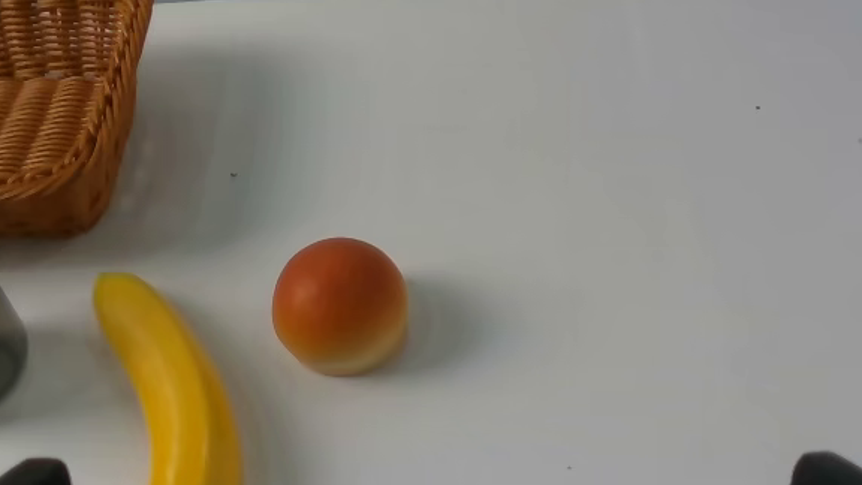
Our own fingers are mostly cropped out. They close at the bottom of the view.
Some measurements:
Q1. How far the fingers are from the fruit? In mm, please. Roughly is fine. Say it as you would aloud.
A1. Two hundred ninety-five millimetres

